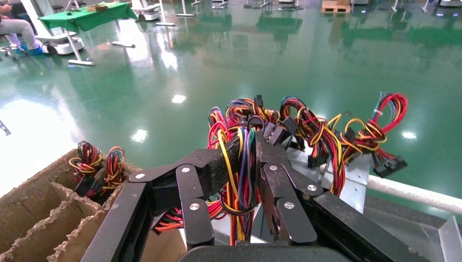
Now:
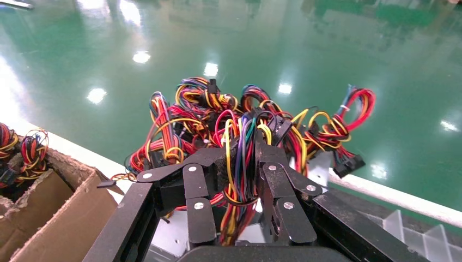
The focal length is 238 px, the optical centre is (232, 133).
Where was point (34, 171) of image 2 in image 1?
[114, 182]
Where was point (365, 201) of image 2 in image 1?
[414, 210]
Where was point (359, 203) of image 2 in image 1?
[408, 213]
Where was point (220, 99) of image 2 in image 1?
[265, 112]
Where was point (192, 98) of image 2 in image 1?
[240, 113]
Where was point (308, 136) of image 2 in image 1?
[345, 141]
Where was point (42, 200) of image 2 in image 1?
hidden
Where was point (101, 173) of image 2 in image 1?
hidden
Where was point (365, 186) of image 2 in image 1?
[413, 191]
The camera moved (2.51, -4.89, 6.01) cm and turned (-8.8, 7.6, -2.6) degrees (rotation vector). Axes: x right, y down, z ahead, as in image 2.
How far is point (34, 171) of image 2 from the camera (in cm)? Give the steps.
Same point in image 1: (114, 182)
Lens distortion: small
Corrected for the turn = (114, 182) rotated by (8.8, -7.6, 2.6) degrees = (73, 141)
Disparity in x = 73 - 34 = 39 px
Pixels from centre = 73 - 232 = -159 px
Depth = (focal length * move right - pixels from centre * move ahead) / disparity = (238 * 2.51 - (-159) * 6.01) / 39 = (597.38 - (-955.59)) / 39 = 1552.97 / 39 = 39.8 cm
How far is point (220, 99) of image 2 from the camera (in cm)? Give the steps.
Same point in image 1: (265, 112)
Lens distortion: small
Corrected for the turn = (265, 112) rotated by (8.8, -7.6, 2.6) degrees = (235, 76)
Disparity in y = 76 - 99 = -23 px
Pixels from centre = 76 - 133 = -57 px
Depth = (focal length * move down - pixels from centre * move ahead) / disparity = (238 * (-4.89) - (-57) * 6.01) / (-23) = (-1163.82 - (-342.57)) / (-23) = -821.25 / (-23) = 35.7 cm
